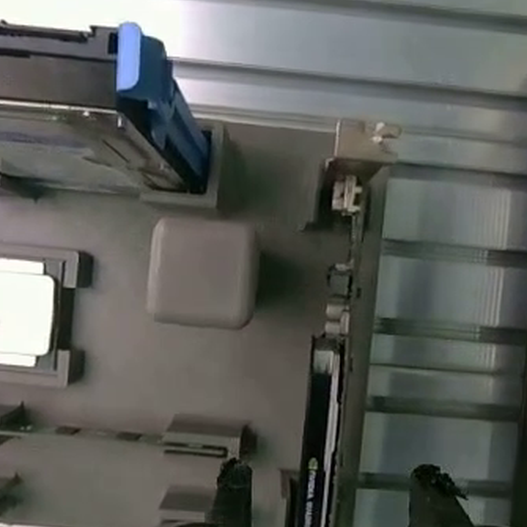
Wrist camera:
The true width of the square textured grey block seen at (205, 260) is 0.029 m.
